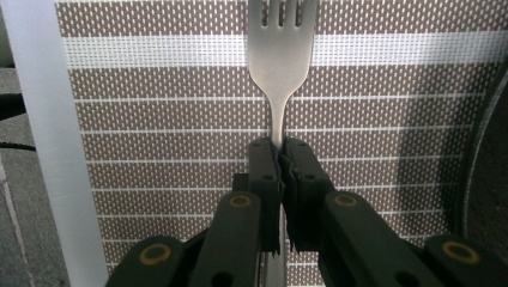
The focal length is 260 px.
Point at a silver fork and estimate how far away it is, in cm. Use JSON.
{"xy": [279, 44], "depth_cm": 9.4}
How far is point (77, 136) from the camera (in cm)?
10.6
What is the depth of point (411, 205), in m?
0.115
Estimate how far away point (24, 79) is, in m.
0.100
